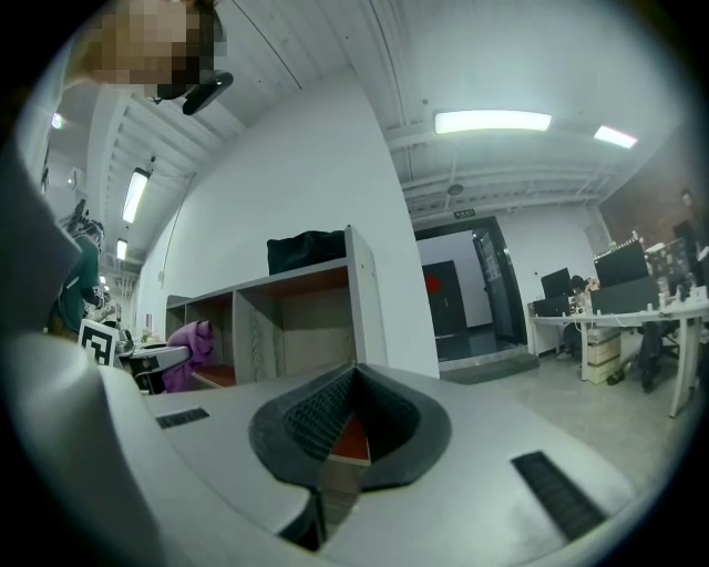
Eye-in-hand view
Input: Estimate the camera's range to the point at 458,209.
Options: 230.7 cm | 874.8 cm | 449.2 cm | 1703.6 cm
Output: 230.7 cm
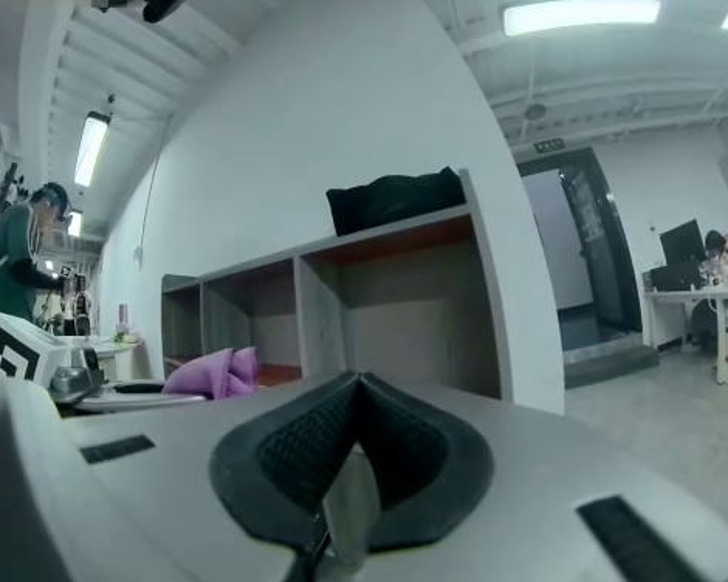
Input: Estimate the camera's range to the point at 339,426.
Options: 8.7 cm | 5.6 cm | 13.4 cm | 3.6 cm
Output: 8.7 cm
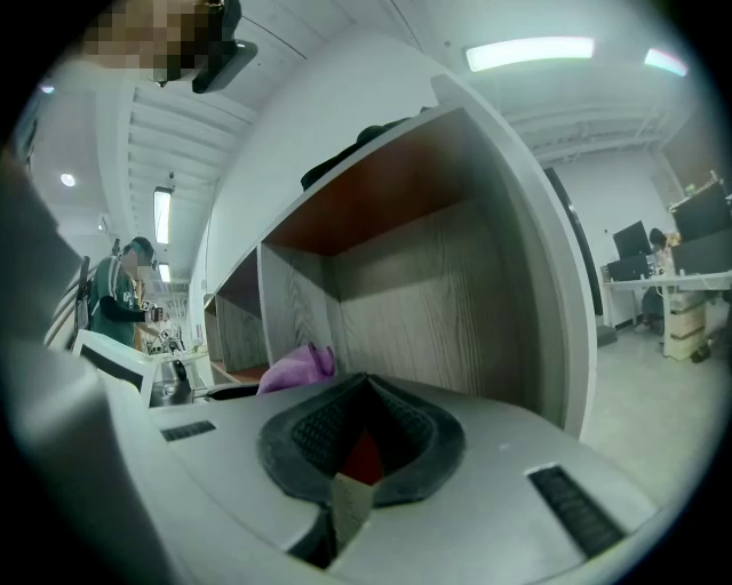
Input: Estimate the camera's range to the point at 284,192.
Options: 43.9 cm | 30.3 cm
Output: 43.9 cm
